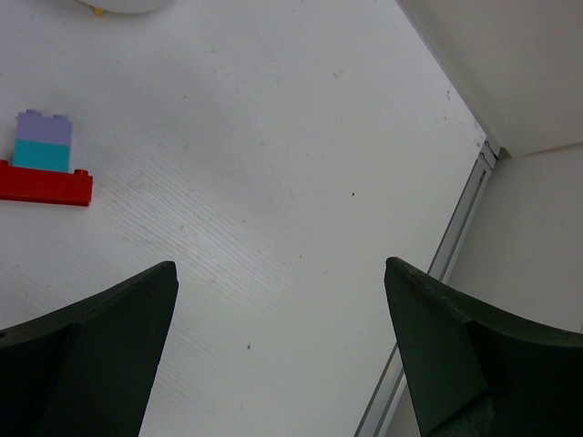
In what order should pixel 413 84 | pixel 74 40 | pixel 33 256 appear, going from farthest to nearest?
1. pixel 413 84
2. pixel 74 40
3. pixel 33 256

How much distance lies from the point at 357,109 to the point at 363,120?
0.052ft

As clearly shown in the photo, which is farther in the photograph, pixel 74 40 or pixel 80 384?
pixel 74 40

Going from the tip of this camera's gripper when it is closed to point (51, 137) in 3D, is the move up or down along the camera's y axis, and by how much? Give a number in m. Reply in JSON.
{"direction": "up", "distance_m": 0.078}

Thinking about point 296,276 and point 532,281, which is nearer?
point 296,276

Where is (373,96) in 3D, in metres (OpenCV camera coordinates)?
(0.105, -0.162, 0.468)

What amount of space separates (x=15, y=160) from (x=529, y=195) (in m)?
0.650

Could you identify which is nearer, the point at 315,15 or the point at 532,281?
the point at 315,15

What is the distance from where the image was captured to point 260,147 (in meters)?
0.373

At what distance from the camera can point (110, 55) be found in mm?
303

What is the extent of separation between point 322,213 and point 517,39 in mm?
385

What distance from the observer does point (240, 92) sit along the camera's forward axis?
36.5 cm

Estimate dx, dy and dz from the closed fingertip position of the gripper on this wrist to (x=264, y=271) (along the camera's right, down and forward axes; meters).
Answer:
(-0.024, 0.032, 0.213)

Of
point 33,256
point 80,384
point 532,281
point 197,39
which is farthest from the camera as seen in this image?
point 532,281

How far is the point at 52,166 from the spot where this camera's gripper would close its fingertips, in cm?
19.9

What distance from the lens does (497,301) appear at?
0.481m

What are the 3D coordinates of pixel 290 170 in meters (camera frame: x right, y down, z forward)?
(-0.004, -0.054, 0.389)

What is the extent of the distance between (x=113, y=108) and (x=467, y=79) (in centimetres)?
53.4

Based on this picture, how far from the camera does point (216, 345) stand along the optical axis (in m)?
0.329

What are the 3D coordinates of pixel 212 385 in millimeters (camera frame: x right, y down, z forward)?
(-73, 149, 324)

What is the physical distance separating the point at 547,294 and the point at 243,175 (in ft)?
1.312

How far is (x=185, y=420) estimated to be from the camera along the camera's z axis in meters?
0.309

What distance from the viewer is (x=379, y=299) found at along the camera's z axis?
442mm

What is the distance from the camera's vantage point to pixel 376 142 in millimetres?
463

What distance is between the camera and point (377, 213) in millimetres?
453

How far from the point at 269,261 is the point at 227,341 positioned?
8.6 cm

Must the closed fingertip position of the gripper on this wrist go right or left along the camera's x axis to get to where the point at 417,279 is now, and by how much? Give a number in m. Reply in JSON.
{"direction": "right", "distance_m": 0.045}
